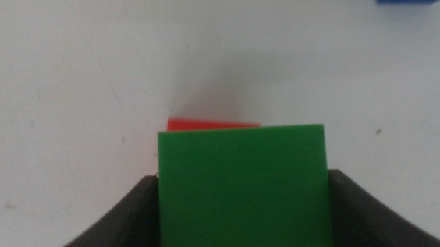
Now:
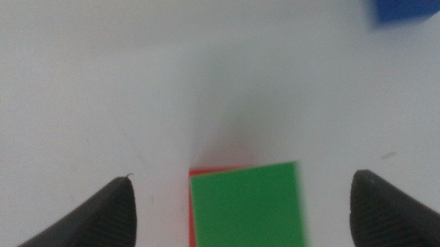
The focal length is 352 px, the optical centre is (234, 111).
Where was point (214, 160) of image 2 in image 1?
[196, 109]
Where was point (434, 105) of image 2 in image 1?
[432, 87]
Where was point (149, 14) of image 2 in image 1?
out of view
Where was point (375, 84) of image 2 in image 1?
[378, 55]
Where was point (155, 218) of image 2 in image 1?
[124, 161]
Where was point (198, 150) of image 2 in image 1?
[180, 96]
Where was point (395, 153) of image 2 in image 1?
[384, 130]
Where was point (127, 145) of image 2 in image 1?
[102, 78]
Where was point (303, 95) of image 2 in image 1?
[301, 55]
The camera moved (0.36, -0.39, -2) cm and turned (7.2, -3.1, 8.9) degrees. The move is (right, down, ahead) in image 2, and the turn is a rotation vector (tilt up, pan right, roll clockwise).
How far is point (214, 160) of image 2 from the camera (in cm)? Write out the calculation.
In image 1: (196, 109)
Lens distortion: small
Corrected for the turn = (196, 109) rotated by (-7.2, 3.1, -8.9) degrees = (218, 158)
Parallax in x = 218 - 214 = 4 px, too small to triangulate
Estimated depth: about 26.0 cm
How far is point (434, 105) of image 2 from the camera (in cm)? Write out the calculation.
In image 1: (432, 87)
Lens distortion: small
Corrected for the turn = (432, 87) rotated by (-7.2, 3.1, -8.9) degrees = (454, 98)
Parallax in x = 454 - 434 = 20 px
Pixels from centre = 454 - 234 = 220 px
Depth = (focal length * move right - pixels from centre * move ahead) / parallax = (352 * 0.36 - 220 * (-2)) / 20 = (126.72 - (-440)) / 20 = 566.72 / 20 = 28.3 cm
